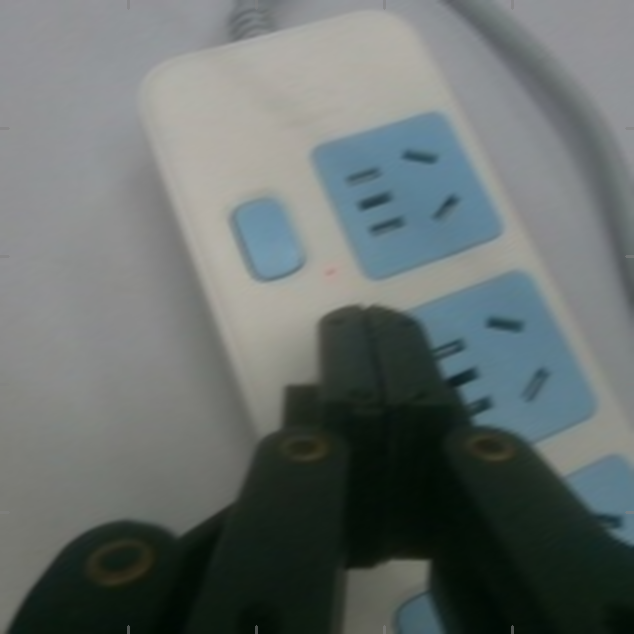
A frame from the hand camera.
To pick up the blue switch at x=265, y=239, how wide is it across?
Around 1 centimeter

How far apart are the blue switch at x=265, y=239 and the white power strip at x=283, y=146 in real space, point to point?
Around 2 centimeters

